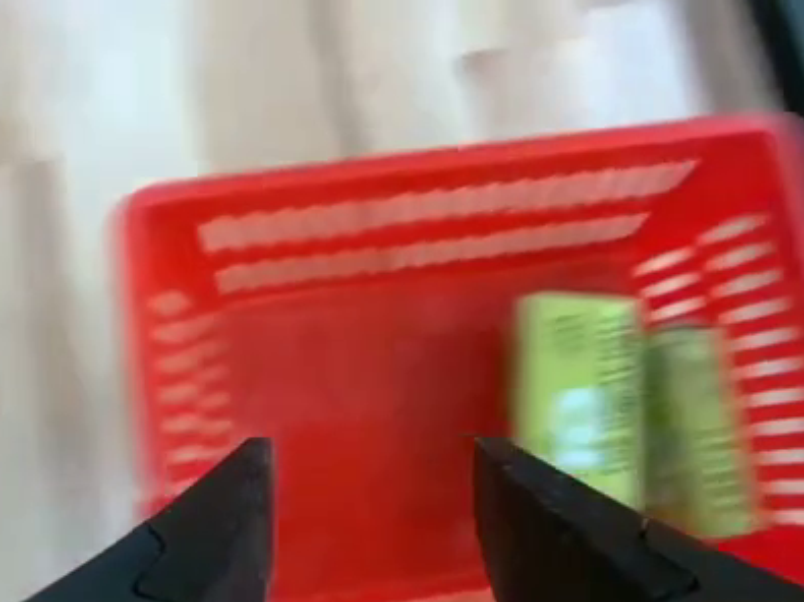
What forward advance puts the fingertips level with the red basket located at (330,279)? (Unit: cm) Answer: ~9.0 centimetres
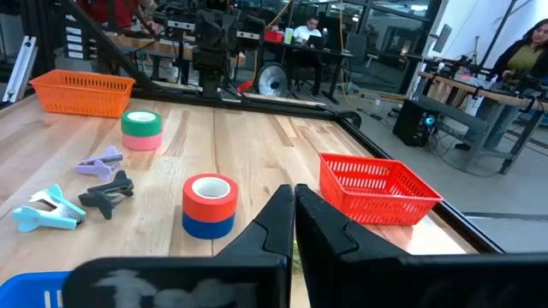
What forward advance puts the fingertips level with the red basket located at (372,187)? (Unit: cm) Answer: ~33.1 centimetres
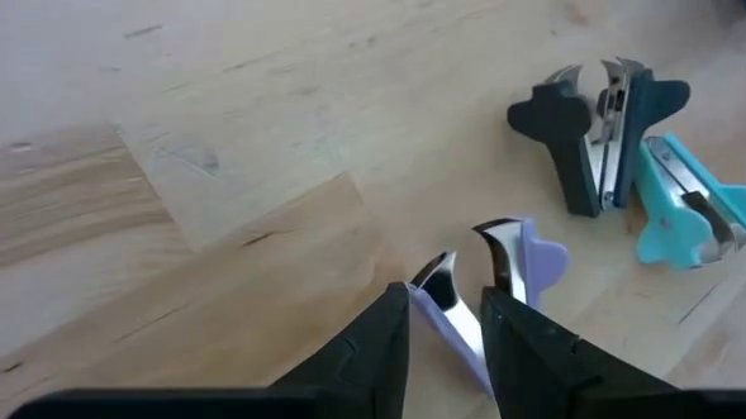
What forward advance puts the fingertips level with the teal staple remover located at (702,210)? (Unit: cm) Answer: ~5.9 centimetres
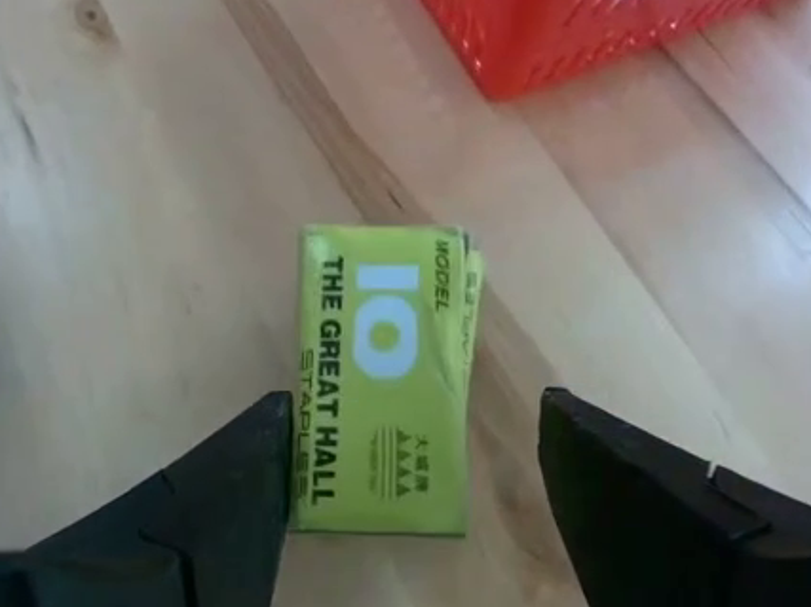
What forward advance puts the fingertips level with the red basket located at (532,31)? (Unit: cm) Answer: ~5.7 centimetres
